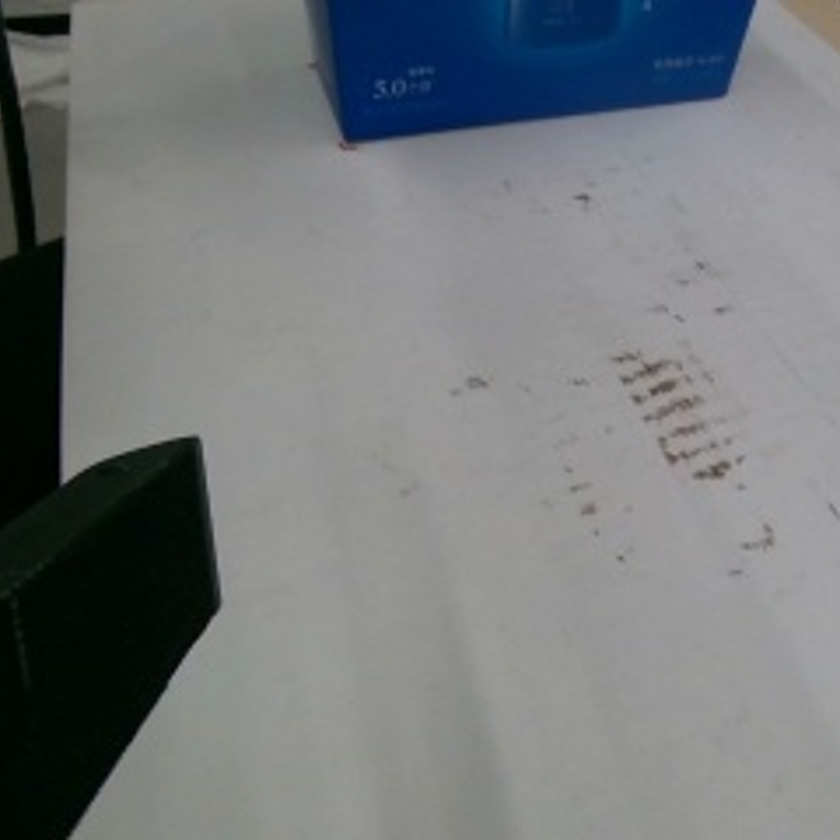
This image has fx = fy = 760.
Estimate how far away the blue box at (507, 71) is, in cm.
45.8
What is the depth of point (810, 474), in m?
0.30
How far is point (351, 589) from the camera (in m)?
0.26
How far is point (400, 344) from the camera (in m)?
0.34
